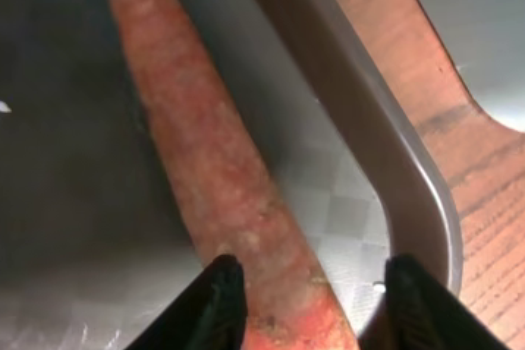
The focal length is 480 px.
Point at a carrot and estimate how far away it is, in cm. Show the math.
Pixel: (239, 221)
Endpoints: (173, 189), (255, 150)
Size in pixels = √((255 − 173)² + (189 − 150)²) = 91 px
Real size ≈ 2.1 cm
Depth = focal length × real size / size in pixels = 480 × 2.1 / 91 = 11.1 cm
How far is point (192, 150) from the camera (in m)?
0.109
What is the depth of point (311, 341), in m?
0.110
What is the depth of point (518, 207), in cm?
15.4
